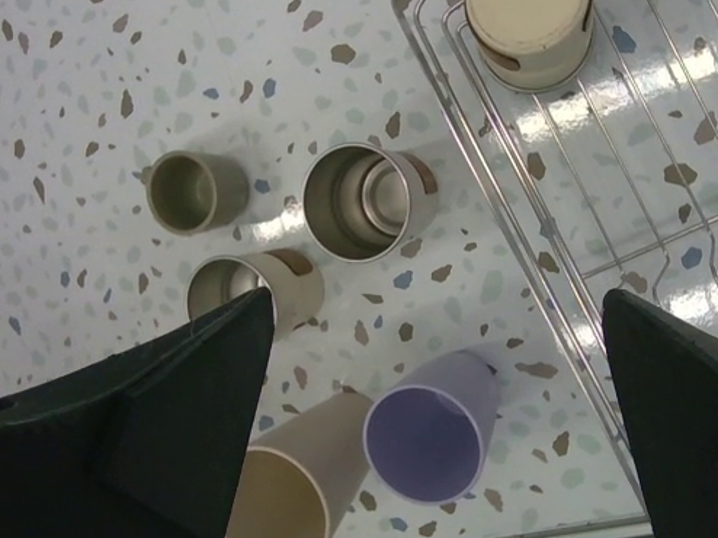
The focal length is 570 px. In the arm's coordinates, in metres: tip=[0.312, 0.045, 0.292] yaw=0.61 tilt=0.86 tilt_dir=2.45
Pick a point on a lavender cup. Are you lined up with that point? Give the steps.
Lavender cup: pixel (428, 428)
Spot straight below the gripper: (557, 236)
Gap right in the image ≈ -0.084 m
Gap up in the image ≈ -0.136 m
Image right, in the arm's axes = (cos(yaw), sin(yaw)) = (cos(0.61), sin(0.61)) = (0.820, 0.573)
Image up, in the arm's axes = (-sin(yaw), cos(yaw)) = (-0.573, 0.820)
Move = gap right × image right + gap up × image up = -0.084 × (0.820, 0.573) + (-0.136) × (-0.573, 0.820) = (0.009, -0.160) m
Goal = tip + move = (0.312, 0.045) + (0.009, -0.160) = (0.321, -0.115) m
Distance to move = √(0.009² + (-0.160)²) = 0.160 m
Lined up (within 0.02 m)? 0.160 ≥ 0.02, so no
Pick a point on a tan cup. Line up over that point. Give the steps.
Tan cup: pixel (195, 189)
Spot straight below the gripper: (557, 236)
Gap right in the image ≈ -0.301 m
Gap up in the image ≈ 0.036 m
Image right, in the arm's axes = (cos(yaw), sin(yaw)) = (cos(0.61), sin(0.61)) = (0.820, 0.573)
Image up, in the arm's axes = (-sin(yaw), cos(yaw)) = (-0.573, 0.820)
Move = gap right × image right + gap up × image up = -0.301 × (0.820, 0.573) + 0.036 × (-0.573, 0.820) = (-0.267, -0.143) m
Goal = tip + move = (0.312, 0.045) + (-0.267, -0.143) = (0.045, -0.098) m
Distance to move = √((-0.267)² + (-0.143)²) = 0.303 m
Lined up before the move (within 0.02 m)? 0.303 ≥ 0.02, so no
